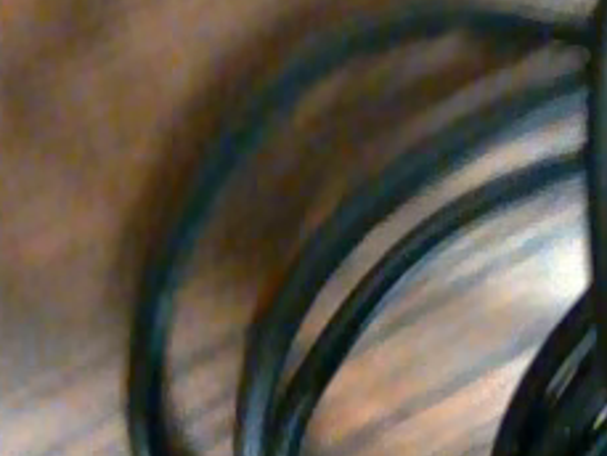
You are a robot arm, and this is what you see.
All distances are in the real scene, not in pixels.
Question: Quick check: how far is the point at (155, 311) from the point at (337, 216)? Reply in plain English.
Answer: Just about 20 mm.

Question: From the camera, how far is the point at (290, 271)? Reply in plain English.
Answer: Depth: 90 mm.

Question: In this picture, how far from the camera is the point at (78, 43)? Reply in plain English.
Answer: I'd say 80 mm.

Question: What's the depth of the point at (518, 226) in this frame? Reply in plain English.
Answer: Estimated at 94 mm.

Question: what depth is the point at (139, 242) at
Reply in plain English.
Answer: Estimated at 86 mm.

Question: Less than 140 mm between the lens and the point at (478, 176)?
Answer: yes

Question: Give me the depth of the point at (337, 216). Reply in plain English.
Answer: The depth is 89 mm.

Question: The point at (78, 43) to the point at (518, 226), how far? Reply in plain English.
Answer: Close to 47 mm.

